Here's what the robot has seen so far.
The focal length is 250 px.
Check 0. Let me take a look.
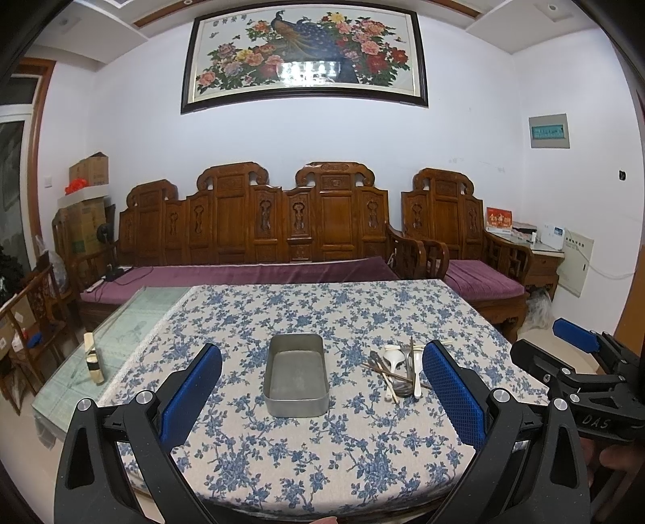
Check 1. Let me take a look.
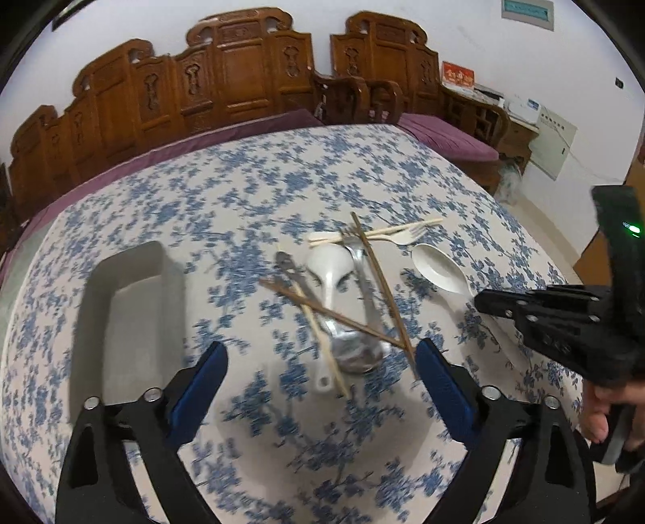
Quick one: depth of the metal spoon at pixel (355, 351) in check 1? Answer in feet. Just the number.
0.7
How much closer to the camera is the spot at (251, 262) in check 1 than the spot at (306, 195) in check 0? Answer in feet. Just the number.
4.2
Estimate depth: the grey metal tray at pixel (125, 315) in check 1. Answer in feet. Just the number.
0.7
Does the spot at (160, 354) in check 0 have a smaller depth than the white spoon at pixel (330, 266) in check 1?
No
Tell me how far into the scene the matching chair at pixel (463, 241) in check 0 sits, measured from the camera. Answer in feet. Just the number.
5.3
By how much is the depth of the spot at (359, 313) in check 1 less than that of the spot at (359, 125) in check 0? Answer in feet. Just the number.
4.0
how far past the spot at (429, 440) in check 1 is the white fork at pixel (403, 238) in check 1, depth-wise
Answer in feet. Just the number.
0.5
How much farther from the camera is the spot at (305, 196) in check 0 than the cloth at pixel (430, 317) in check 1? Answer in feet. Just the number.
4.4
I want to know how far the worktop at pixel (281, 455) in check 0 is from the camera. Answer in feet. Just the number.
1.1
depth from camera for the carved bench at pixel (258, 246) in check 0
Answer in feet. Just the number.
5.2
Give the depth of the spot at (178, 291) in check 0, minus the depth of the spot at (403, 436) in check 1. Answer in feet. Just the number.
2.5
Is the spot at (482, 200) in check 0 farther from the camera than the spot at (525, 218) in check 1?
Yes
